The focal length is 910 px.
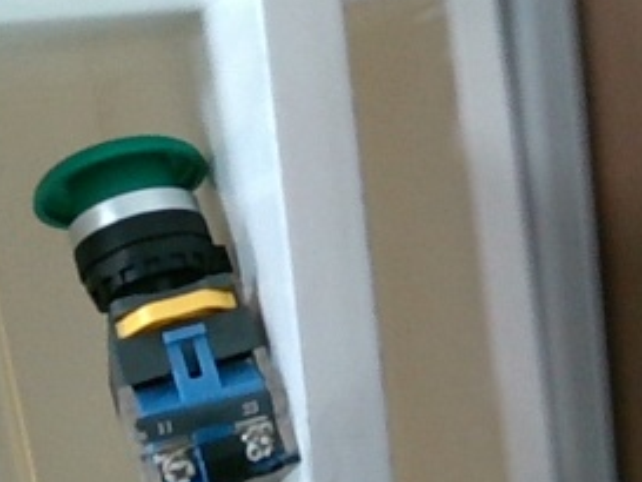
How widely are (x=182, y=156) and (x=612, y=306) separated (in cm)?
11.1

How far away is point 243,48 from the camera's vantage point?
14.0cm

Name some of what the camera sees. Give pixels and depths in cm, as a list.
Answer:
- button [163, 332]: 15.3 cm

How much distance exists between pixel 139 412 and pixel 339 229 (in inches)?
1.79

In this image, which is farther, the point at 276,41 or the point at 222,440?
the point at 222,440

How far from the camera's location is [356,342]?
13.1 cm

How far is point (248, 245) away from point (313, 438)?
4.2 centimetres

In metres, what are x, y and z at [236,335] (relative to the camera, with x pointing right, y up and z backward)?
(-0.014, -0.015, -0.152)

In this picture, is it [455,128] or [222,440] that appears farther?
[455,128]

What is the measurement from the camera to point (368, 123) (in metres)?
0.217

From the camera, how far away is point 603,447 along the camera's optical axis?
8.52 inches

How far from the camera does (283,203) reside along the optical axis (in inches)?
5.02

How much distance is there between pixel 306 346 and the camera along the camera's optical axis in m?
0.129

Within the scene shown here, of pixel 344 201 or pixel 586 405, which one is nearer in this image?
pixel 344 201

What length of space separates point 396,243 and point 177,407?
95 millimetres

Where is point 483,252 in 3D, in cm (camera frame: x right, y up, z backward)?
(3.8, -0.3, -21.1)

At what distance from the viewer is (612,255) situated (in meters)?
0.213

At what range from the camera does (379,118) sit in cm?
21.6
